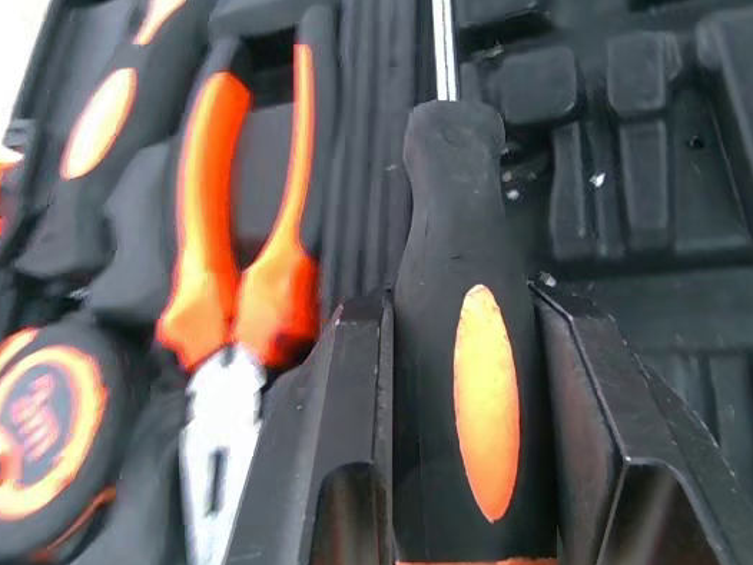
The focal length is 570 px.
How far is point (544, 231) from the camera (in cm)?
12.1
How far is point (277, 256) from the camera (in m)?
0.136
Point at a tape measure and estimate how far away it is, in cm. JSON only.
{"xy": [36, 416], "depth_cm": 15.0}
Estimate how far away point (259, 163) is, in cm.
15.8
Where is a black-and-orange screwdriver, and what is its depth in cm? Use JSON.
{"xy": [484, 386], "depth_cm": 7.4}
